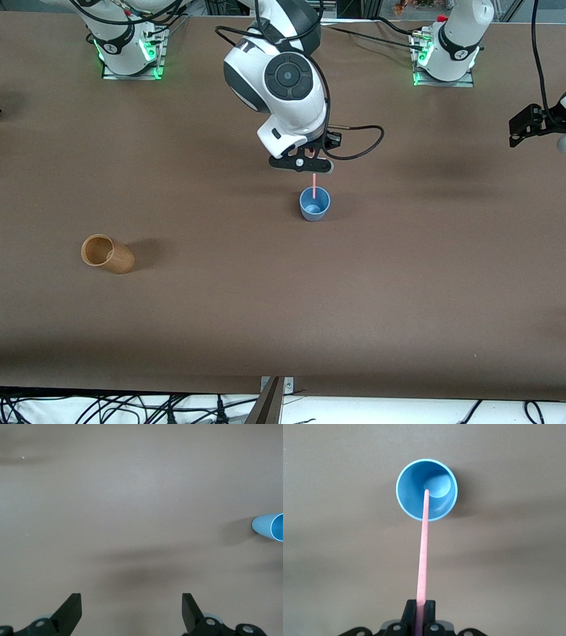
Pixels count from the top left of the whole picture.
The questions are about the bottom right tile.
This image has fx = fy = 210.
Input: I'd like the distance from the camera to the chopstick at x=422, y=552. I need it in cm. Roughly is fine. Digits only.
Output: 20
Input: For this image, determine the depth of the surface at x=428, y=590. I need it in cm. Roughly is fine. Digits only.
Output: 43
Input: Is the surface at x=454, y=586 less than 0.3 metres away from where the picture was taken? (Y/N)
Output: N.
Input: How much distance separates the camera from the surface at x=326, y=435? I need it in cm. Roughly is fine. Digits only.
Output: 37
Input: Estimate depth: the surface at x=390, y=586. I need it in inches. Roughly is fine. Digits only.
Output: 18
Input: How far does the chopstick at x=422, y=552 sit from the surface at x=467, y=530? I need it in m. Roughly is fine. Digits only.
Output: 0.20
